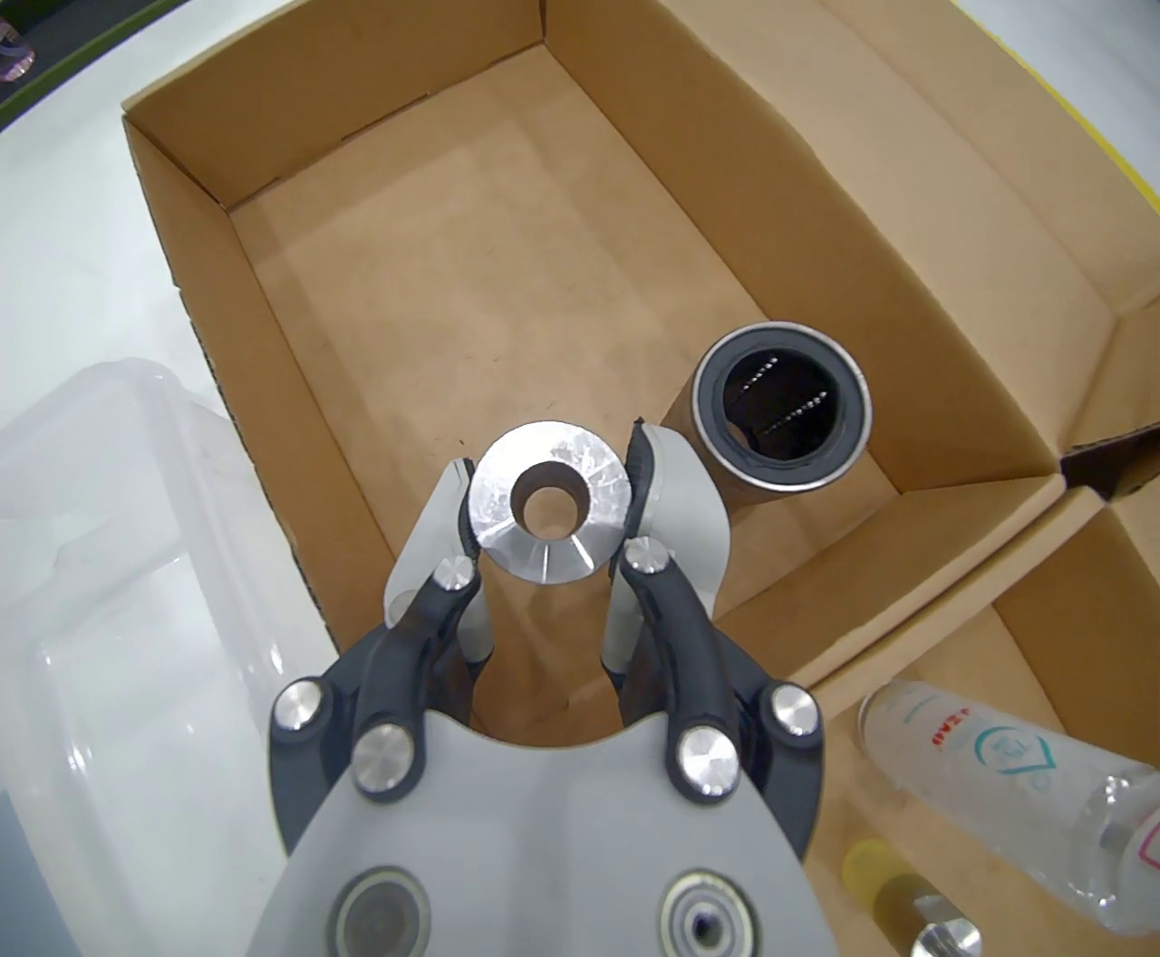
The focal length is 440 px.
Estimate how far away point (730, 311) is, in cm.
20.1
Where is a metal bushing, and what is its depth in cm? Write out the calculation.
Location: (537, 457)
Edge pixels: (532, 581), (563, 422)
Apparent size = √((563 − 532)² + (581 − 422)²) = 162 px
Real size ≈ 4.0 cm
Depth = focal length × real size / apparent size = 440 × 4.0 / 162 = 10.9 cm
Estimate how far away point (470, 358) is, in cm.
20.4
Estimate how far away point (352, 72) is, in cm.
20.4
